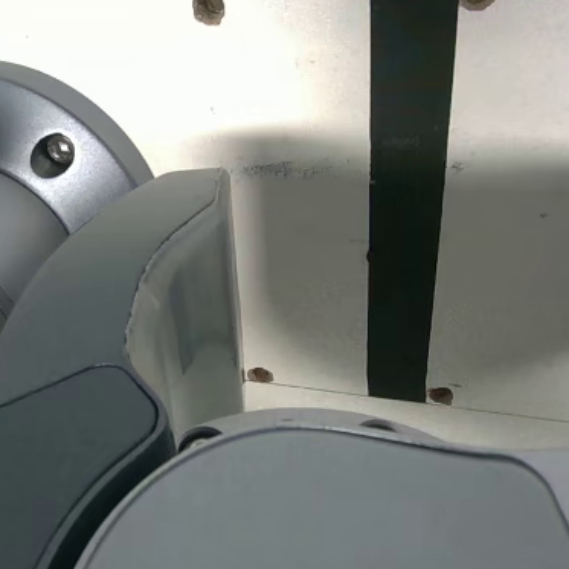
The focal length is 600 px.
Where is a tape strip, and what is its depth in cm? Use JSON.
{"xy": [412, 167], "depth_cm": 16.4}
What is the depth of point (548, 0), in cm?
13.3
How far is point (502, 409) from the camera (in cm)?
20.6
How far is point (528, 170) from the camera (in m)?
0.156
